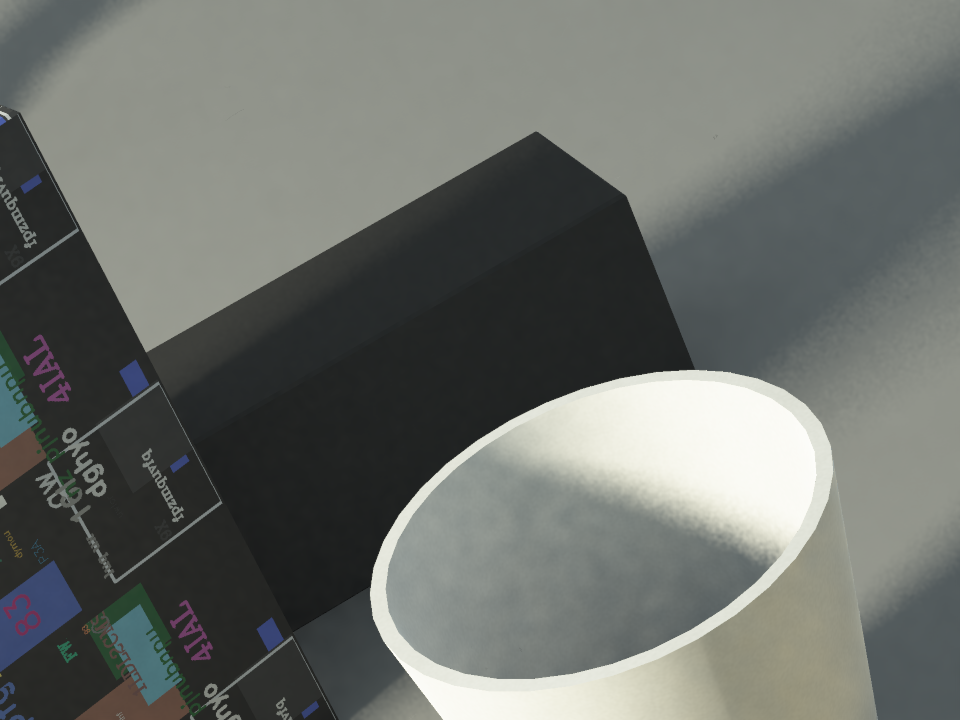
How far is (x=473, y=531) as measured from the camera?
512 mm

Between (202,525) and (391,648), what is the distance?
10.5cm

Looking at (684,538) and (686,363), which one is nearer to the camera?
(684,538)

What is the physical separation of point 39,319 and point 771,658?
16.6cm

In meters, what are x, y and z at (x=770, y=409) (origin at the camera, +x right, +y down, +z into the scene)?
(0.053, 0.009, 0.492)

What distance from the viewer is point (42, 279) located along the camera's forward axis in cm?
53.0

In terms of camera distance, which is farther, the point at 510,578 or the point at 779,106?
the point at 779,106

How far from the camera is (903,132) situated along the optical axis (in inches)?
28.36

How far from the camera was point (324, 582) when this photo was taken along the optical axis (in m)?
0.633

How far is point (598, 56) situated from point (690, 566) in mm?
324

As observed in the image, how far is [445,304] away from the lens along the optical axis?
0.619 metres

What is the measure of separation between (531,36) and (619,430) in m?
0.354

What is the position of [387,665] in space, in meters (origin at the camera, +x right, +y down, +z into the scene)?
(-0.021, 0.069, 0.612)

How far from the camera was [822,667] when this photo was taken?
46.6 centimetres

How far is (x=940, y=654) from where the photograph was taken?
548mm

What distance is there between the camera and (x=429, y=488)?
50.7 centimetres

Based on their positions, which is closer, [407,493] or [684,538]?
[684,538]
